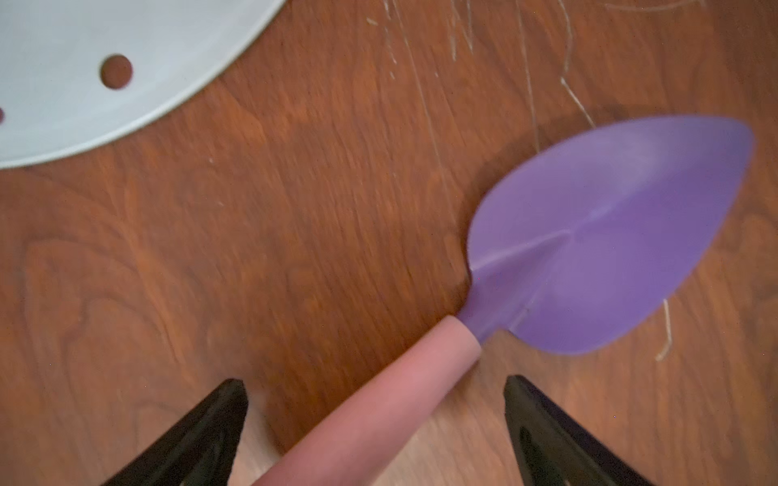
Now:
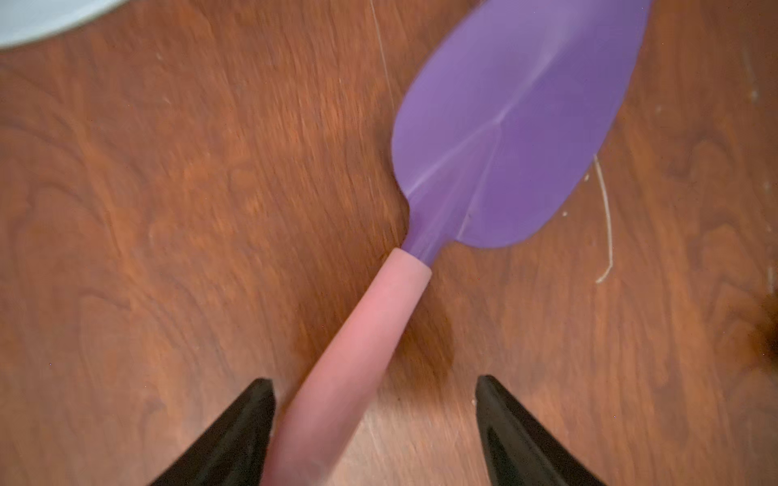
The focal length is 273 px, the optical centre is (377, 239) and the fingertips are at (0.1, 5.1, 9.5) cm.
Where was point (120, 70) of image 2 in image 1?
[172, 176]
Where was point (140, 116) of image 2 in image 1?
[194, 220]
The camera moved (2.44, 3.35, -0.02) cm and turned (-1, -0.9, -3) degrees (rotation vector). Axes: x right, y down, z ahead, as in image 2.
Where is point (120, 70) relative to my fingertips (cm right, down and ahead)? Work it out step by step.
Same point in image 1: (172, 176)
Lens distortion: small
Corrected for the turn = (172, 176) rotated by (1, 0.9, 3) degrees = (181, 161)
Shift in y = 161 - 70 = 91 px
Pixels from centre = 161 - 239 = -78 px
Depth = (focal length * move down - pixels from centre * move ahead) / shift = (273 * 3.35 - (-78) * (-0.02)) / 91 = (914.55 - 1.56) / 91 = 912.99 / 91 = 10.0 cm
Right of the camera: about -9.4 cm
Down from the camera: about -5.8 cm
From the fingertips = (right, down, depth) - fingertips = (-9.4, -5.8, 10.0) - (0.1, 5.1, 9.5) = (-9.5, -10.9, 0.5) cm
Between the fingers? no
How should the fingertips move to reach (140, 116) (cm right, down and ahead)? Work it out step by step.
Same point in image 1: (194, 220)
Lens distortion: small
Corrected for the turn = (194, 220) rotated by (1, 0.9, 3) degrees = (201, 206)
Shift in y = 206 - 116 = 90 px
Pixels from centre = 206 - 239 = -33 px
Depth = (focal length * move down - pixels from centre * move ahead) / shift = (273 * 3.35 - (-33) * (-0.02)) / 90 = (914.55 - 0.66) / 90 = 913.89 / 90 = 10.2 cm
Right of the camera: about -8.9 cm
Down from the camera: about -4.3 cm
From the fingertips = (right, down, depth) - fingertips = (-8.9, -4.3, 10.2) - (0.1, 5.1, 9.5) = (-9.0, -9.4, 0.7) cm
Between the fingers? no
